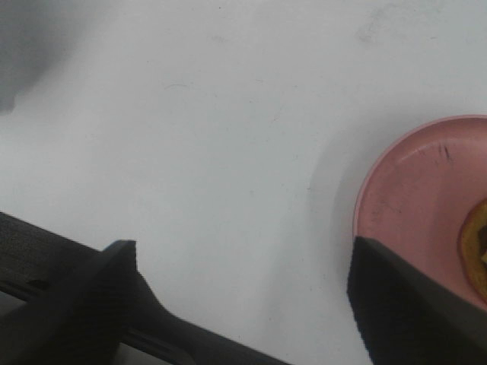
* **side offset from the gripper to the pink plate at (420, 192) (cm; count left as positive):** -15.5
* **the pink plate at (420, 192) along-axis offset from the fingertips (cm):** 19.3
